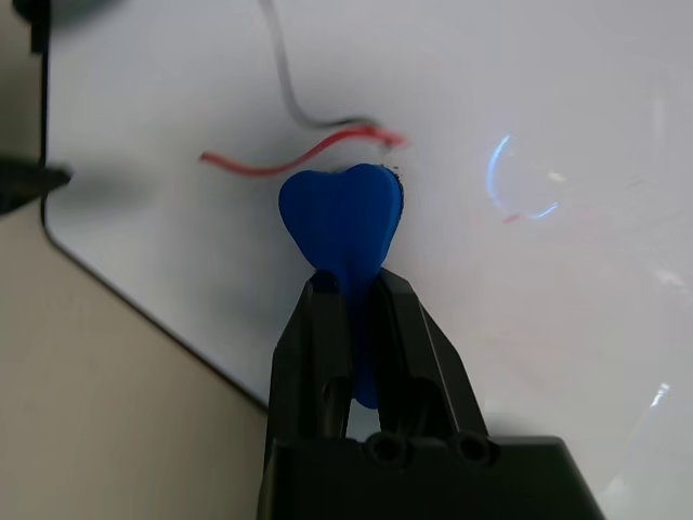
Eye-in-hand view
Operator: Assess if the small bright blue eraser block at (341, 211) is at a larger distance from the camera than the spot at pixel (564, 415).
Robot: No.
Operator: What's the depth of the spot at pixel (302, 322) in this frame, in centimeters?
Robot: 10 centimeters.
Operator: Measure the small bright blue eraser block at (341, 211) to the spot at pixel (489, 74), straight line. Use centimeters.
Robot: 7 centimeters.
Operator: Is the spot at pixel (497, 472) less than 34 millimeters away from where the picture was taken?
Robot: No.
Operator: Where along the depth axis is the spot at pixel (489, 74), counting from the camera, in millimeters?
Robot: 138 millimeters.
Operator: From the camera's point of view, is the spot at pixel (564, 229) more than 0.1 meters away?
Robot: Yes.
